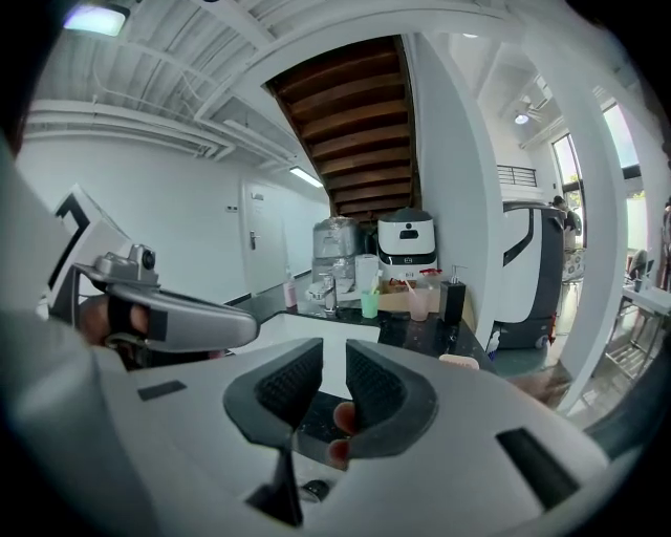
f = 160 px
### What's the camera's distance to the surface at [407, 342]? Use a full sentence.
The camera sees the surface at [407, 342] at a depth of 39cm.

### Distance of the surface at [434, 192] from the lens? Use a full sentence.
From where the picture was taken, the surface at [434, 192] is about 138cm away.

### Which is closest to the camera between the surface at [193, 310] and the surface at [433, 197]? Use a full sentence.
When the surface at [193, 310] and the surface at [433, 197] are compared by distance to the camera, the closer is the surface at [193, 310].

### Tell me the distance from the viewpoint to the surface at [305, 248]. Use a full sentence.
The z-distance from the camera to the surface at [305, 248] is 414cm.

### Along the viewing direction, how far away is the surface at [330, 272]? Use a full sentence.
The z-distance from the camera to the surface at [330, 272] is 171cm.

